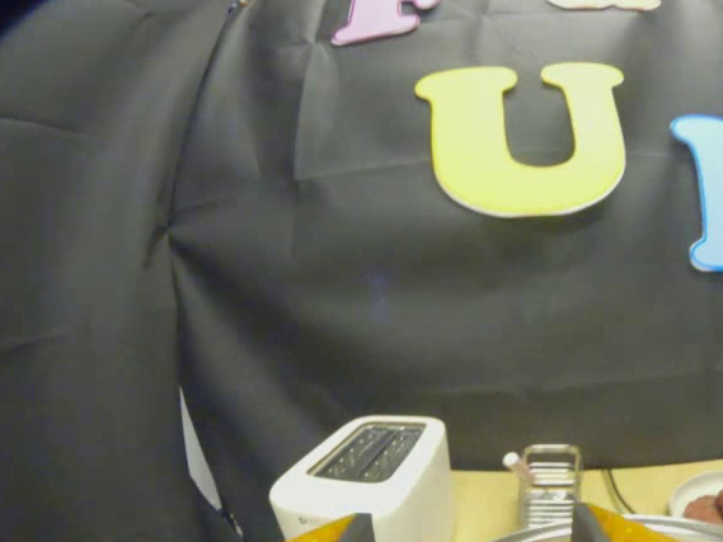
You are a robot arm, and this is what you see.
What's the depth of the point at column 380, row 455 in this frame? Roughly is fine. 37 cm or so.
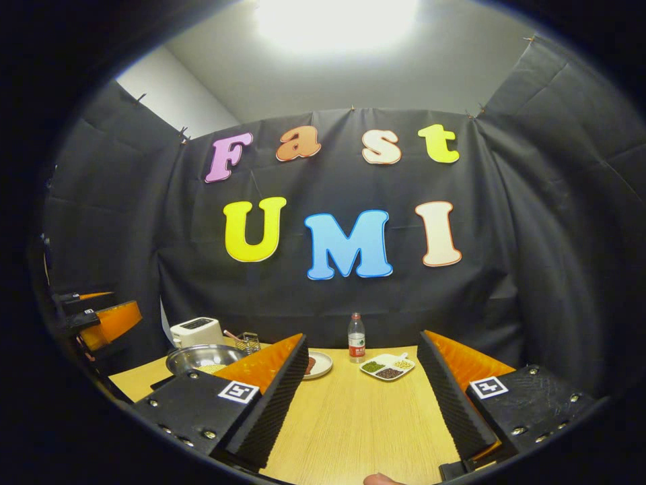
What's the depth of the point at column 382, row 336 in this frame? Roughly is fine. 78 cm or so.
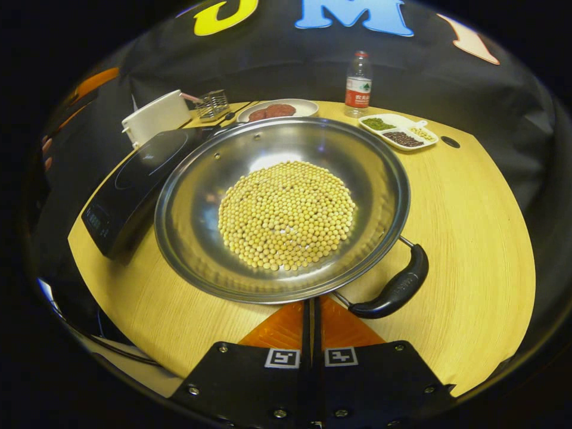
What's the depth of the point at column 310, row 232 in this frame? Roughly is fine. 19 cm or so.
